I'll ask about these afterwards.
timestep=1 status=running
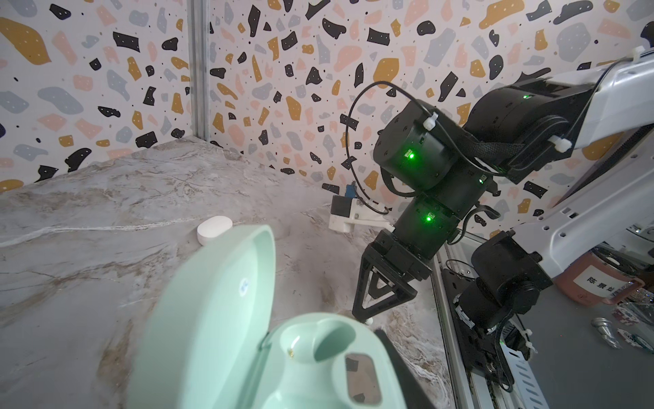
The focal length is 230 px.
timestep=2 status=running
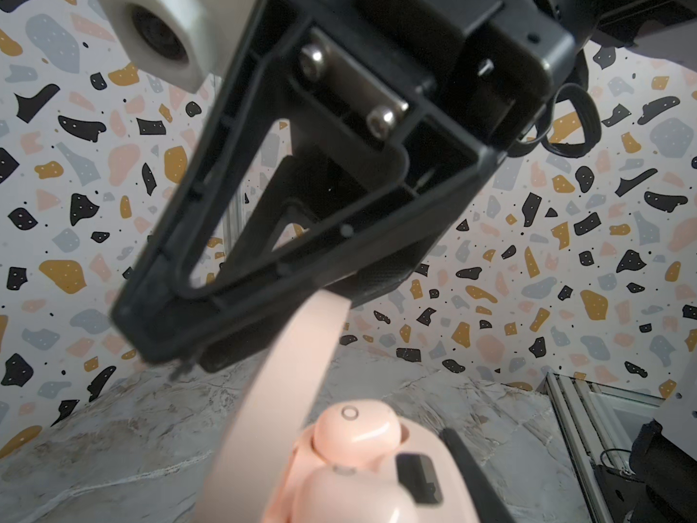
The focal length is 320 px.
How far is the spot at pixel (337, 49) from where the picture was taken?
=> 0.078 meters
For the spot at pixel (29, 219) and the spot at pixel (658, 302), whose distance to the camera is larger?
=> The spot at pixel (658, 302)
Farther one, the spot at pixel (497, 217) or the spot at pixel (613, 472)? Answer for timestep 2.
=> The spot at pixel (497, 217)
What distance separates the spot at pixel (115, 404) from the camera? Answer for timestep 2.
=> 0.517 meters
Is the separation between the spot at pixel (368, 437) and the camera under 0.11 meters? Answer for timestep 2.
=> Yes
